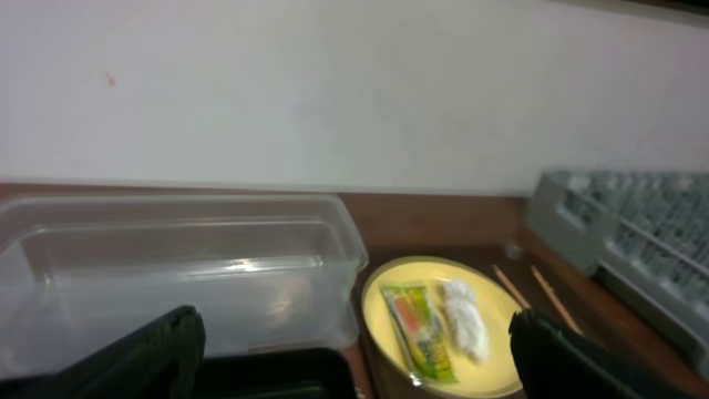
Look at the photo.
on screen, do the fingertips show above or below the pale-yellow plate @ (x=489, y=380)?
above
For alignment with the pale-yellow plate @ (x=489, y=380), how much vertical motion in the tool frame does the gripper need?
down by 23.1 cm
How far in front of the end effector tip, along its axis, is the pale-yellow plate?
15.9 cm
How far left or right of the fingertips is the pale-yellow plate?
right by 12.5 cm
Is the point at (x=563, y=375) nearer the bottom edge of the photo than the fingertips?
yes
